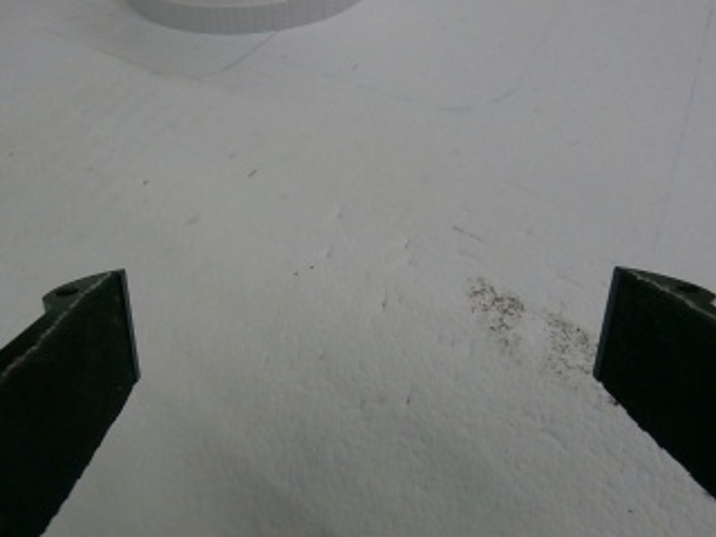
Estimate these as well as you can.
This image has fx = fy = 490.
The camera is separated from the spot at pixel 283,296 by 16.3 centimeters.
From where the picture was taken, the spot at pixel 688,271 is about 17.5 centimeters away.
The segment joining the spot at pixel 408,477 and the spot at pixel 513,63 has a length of 20.5 centimeters.
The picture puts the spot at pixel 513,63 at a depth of 24.7 centimeters.
